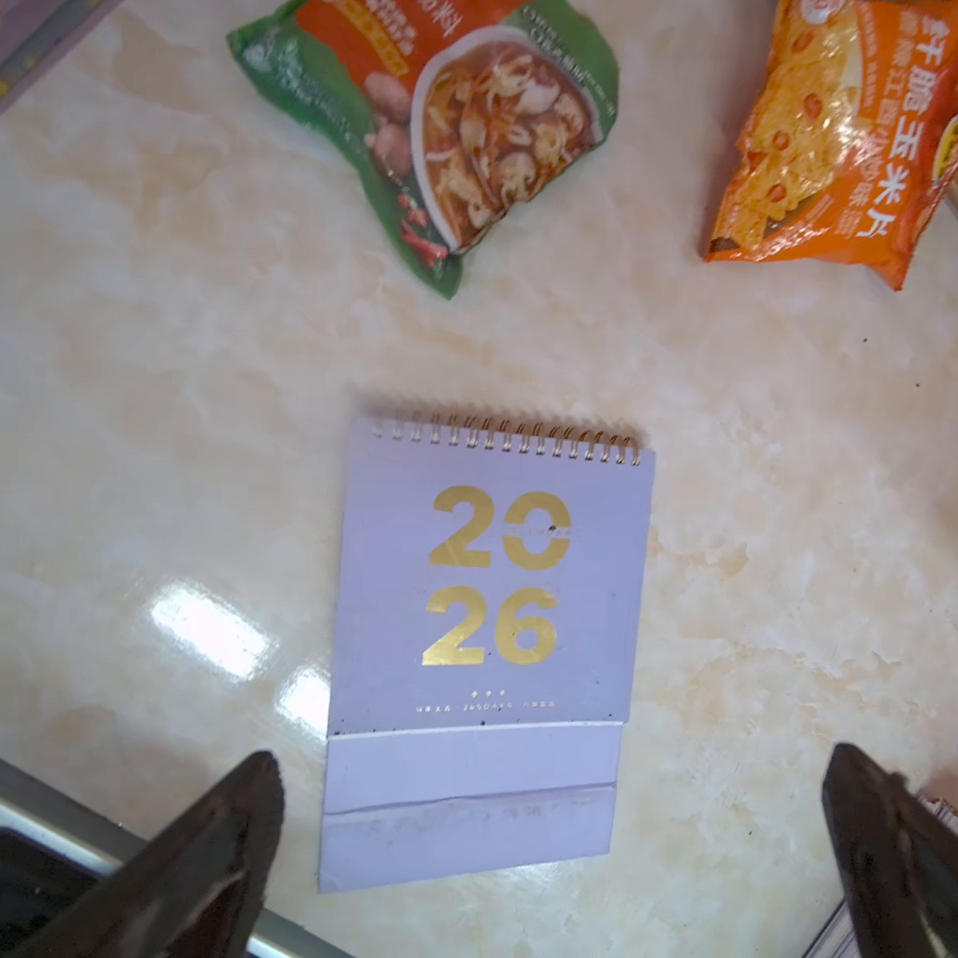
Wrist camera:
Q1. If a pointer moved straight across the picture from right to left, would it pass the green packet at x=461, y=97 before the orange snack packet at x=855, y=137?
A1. no

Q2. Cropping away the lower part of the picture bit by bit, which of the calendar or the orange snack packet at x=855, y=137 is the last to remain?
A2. the orange snack packet

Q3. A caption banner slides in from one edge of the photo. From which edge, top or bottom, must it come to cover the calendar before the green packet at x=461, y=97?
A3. bottom

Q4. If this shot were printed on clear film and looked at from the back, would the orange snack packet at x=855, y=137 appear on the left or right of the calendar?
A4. left

